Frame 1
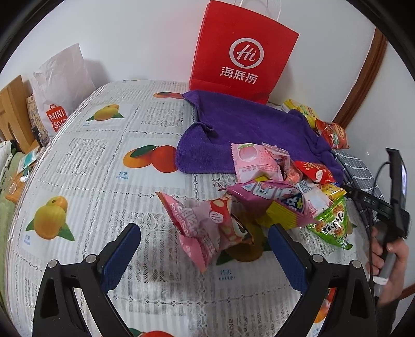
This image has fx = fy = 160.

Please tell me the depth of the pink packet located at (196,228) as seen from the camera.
Maybe 4.6 inches.

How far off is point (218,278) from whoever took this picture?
About 5.3 inches.

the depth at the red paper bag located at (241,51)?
The camera is 10.7 inches from the red paper bag located at (241,51).

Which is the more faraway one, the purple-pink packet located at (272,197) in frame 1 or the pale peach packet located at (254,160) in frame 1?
The more distant is the pale peach packet.

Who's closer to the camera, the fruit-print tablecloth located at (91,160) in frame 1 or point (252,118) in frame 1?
The fruit-print tablecloth located at (91,160) in frame 1 is nearer.

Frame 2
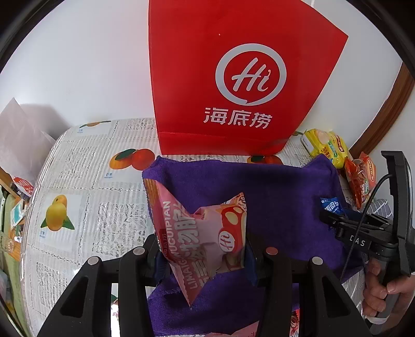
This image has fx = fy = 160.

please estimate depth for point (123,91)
Looks like 9.9 inches.

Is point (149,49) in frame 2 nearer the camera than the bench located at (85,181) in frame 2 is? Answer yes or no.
yes

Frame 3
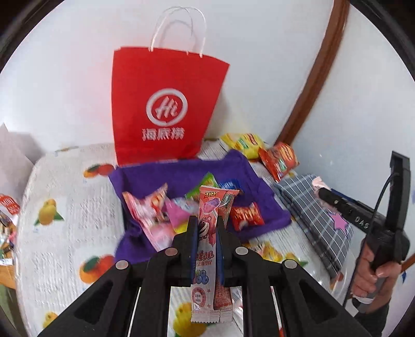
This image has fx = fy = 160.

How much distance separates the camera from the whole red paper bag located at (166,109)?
11.4 inches from the camera.

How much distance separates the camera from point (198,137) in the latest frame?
The camera is 15.3 inches from point (198,137) in the latest frame.

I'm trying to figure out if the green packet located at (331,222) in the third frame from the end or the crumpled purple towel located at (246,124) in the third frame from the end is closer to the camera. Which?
It's the green packet.

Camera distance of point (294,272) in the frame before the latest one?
Depth: 2.4 inches.

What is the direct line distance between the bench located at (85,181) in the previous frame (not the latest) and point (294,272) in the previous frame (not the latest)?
Best guess: 11.4 inches.

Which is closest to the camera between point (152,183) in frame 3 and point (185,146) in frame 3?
Point (152,183) in frame 3 is closer to the camera.

